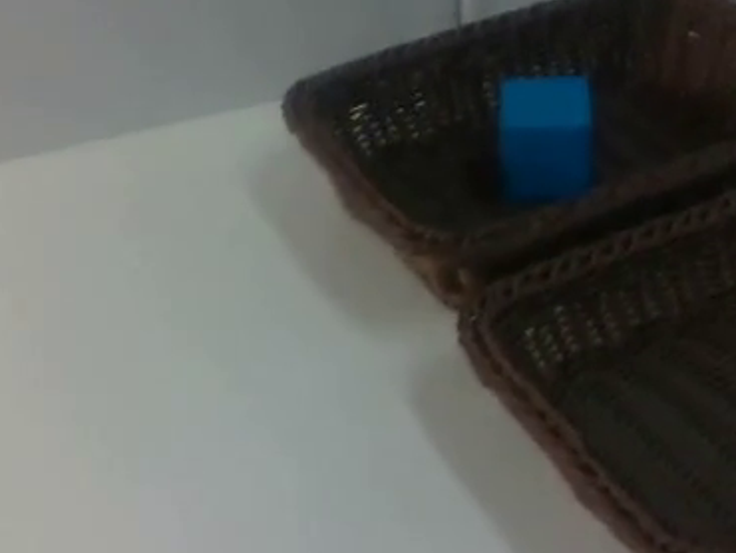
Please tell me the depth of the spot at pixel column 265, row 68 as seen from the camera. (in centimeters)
approx. 80.6 cm
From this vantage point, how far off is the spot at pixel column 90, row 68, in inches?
approx. 30.1 in
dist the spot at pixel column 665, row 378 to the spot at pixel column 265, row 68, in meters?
approx. 0.359 m
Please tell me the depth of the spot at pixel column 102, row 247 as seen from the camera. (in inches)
approx. 28.0 in
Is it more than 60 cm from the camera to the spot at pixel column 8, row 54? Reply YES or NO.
YES
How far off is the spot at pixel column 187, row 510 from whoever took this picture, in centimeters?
approx. 55.5 cm
